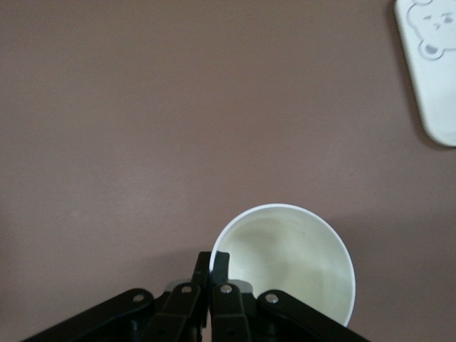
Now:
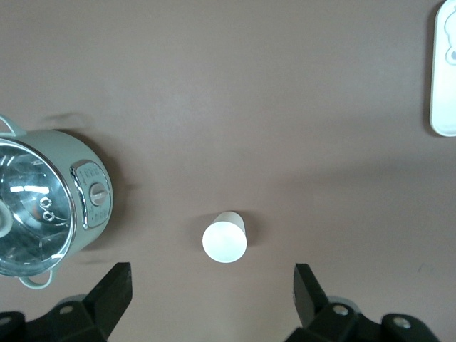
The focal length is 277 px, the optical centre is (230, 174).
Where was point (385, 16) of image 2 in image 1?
[335, 12]
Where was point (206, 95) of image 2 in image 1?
[110, 111]
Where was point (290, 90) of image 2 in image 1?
[227, 99]
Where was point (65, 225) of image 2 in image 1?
out of view
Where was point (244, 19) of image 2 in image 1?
[162, 19]
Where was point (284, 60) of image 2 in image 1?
[216, 63]
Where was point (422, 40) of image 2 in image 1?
[386, 36]
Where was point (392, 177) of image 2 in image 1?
[395, 215]
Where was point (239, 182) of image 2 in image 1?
[156, 239]
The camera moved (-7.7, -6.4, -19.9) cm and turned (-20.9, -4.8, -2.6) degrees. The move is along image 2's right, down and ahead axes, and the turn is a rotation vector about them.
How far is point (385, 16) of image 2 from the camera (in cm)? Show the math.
Same point in image 1: (335, 12)
Lens distortion: small
Without the rotation = (335, 12) rotated by (20.9, 4.8, 2.6) degrees = (424, -177)
Shift in y = -177 − 16 = -193 px
Pixels from centre = -177 − 174 = -351 px
Depth = (focal length × move down − pixels from centre × move ahead) ÷ shift = (277 × (-6.4) − (-351) × (-19.9)) ÷ (-193) = (-1772.8 − 6984.9) ÷ (-193) = -8757.7 ÷ (-193) = 45.4 cm
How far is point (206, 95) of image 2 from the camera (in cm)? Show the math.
Same point in image 1: (110, 111)
Lens distortion: small
Without the rotation = (110, 111) rotated by (20.9, 4.8, 2.6) degrees = (125, -12)
Shift in y = -12 − 95 = -107 px
Pixels from centre = -12 − 174 = -186 px
Depth = (focal length × move down − pixels from centre × move ahead) ÷ shift = (277 × (-6.4) − (-186) × (-19.9)) ÷ (-107) = (-1772.8 − 3701.4) ÷ (-107) = -5474.2 ÷ (-107) = 51.2 cm
